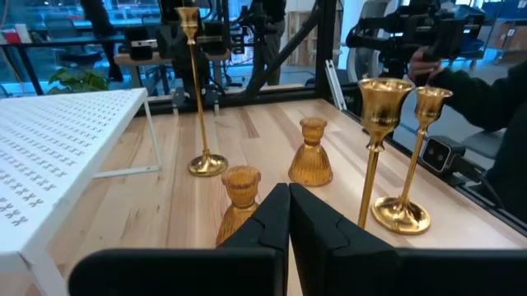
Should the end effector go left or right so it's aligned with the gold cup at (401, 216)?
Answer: right
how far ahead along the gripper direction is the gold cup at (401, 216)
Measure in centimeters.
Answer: 20
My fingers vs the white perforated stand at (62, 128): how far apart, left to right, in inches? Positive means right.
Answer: -9
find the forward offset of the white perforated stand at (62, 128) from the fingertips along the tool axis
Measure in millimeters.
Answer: 175
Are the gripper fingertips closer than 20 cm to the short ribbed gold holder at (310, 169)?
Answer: no
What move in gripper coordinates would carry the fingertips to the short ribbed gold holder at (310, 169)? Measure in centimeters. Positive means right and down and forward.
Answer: [6, 12, 30]
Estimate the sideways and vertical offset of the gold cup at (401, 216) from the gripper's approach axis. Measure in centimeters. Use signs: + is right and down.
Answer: [17, 14]
